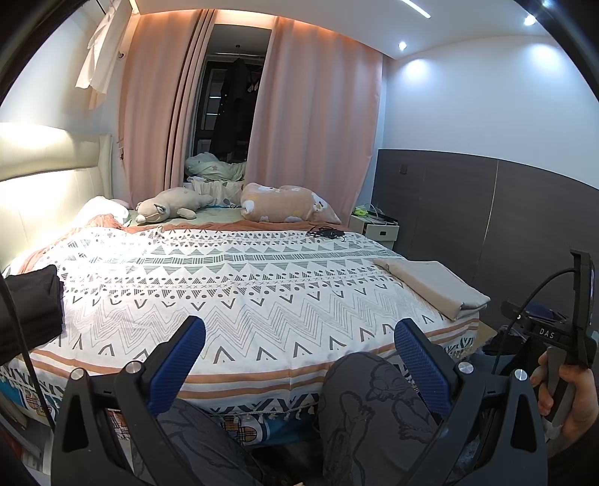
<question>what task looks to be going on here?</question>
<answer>Someone seems to be using hand-held grippers at a bed, possibly to tidy or fold things on it.</answer>
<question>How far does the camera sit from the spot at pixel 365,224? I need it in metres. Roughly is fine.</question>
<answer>1.9 m</answer>
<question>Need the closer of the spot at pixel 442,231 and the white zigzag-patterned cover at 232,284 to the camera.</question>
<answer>the white zigzag-patterned cover at 232,284</answer>
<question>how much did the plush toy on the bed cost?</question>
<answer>Can't tell from the photo.</answer>
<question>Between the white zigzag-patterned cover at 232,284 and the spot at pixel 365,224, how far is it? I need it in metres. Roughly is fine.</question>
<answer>1.4 m</answer>
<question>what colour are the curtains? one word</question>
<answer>Pink</answer>
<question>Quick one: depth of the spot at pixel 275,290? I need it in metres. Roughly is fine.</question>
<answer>0.6 m</answer>
